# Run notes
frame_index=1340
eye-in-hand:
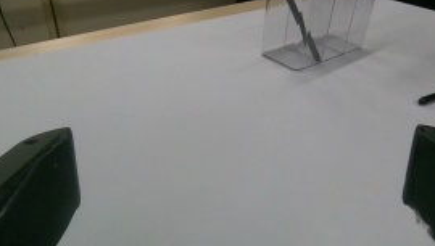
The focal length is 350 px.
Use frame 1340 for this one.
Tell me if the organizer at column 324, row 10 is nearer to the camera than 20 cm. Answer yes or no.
no

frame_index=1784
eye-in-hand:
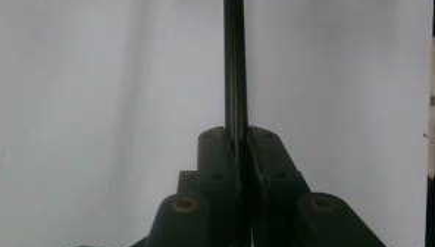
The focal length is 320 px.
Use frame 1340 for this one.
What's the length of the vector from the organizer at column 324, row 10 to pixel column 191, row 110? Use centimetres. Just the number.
17.7

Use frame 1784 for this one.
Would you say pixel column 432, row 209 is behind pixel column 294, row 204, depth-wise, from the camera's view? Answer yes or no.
yes

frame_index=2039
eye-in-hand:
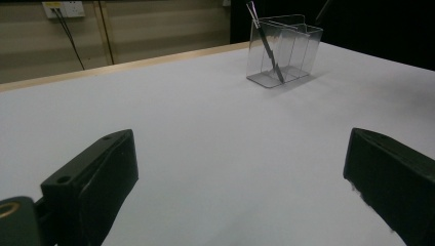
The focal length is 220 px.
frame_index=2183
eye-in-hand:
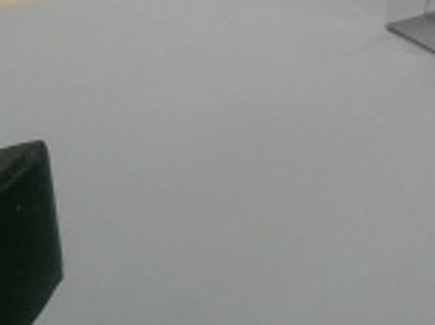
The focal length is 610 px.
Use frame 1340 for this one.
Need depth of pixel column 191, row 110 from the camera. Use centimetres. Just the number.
31.3

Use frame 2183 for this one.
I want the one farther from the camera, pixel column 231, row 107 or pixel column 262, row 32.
pixel column 262, row 32

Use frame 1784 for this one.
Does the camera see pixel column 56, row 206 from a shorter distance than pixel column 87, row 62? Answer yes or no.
yes

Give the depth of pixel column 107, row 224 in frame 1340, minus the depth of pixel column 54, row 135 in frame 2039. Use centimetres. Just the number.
-4.7

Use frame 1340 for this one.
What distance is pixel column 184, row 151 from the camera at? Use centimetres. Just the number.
26.4

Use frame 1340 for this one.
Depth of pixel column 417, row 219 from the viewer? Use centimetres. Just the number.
21.7

